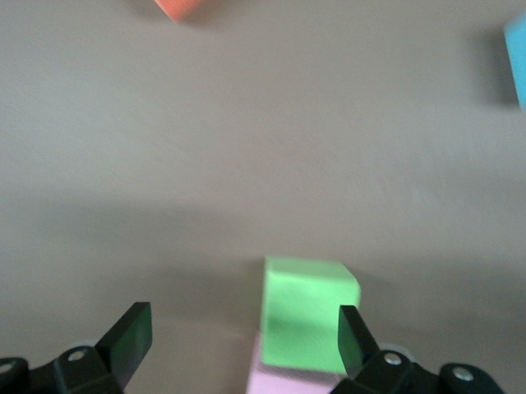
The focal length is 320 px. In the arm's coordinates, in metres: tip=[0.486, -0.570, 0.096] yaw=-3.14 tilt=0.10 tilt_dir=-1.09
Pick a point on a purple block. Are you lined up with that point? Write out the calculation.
Purple block: at (267, 379)
Where the gripper would land: (259, 275)
Error right in the image ≈ 0.008 m
Error up in the image ≈ -0.058 m
Image right, in the arm's axes = (cos(yaw), sin(yaw)) = (cos(-3.14), sin(-3.14)) = (-1.000, -0.002)
Image up, in the arm's axes = (-sin(yaw), cos(yaw)) = (0.002, -1.000)
Move = error right × image right + error up × image up = 0.008 × (-1.000, -0.002) + (-0.058) × (0.002, -1.000) = (-0.008, 0.058) m
New position = tip + move = (0.486, -0.570) + (-0.008, 0.058) = (0.478, -0.512) m
Distance to move = √((-0.008)² + 0.058²) = 0.059 m
Lined up (within 0.02 m)? 0.059 ≥ 0.02, so no
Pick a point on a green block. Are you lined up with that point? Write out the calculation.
Green block: at (306, 291)
Where the gripper would land: (259, 275)
Error right in the image ≈ 0.033 m
Error up in the image ≈ 0.005 m, after correcting for the viewing angle (in raw pixels, the point is below the landing spot)
Image right, in the arm's axes = (cos(yaw), sin(yaw)) = (cos(-3.14), sin(-3.14)) = (-1.000, -0.002)
Image up, in the arm's axes = (-sin(yaw), cos(yaw)) = (0.002, -1.000)
Move = error right × image right + error up × image up = 0.033 × (-1.000, -0.002) + 0.005 × (0.002, -1.000) = (-0.033, -0.005) m
New position = tip + move = (0.486, -0.570) + (-0.033, -0.005) = (0.453, -0.575) m
Distance to move = √((-0.033)² + (-0.005)²) = 0.033 m
Lined up (within 0.02 m)? 0.033 ≥ 0.02, so no
